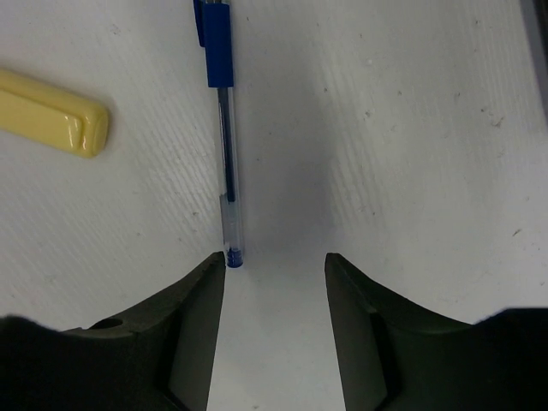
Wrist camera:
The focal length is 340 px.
Say whether the highlighter seen at [51, 111] sits closer to the lens than the spot at pixel [209, 235] does.
yes
Compare the depth of the spot at pixel [509, 377] and the spot at pixel [479, 202]. Which is farther?
the spot at pixel [479, 202]
For this image, determine the depth of the spot at pixel [452, 186]. Report lengths in mm.
158 mm
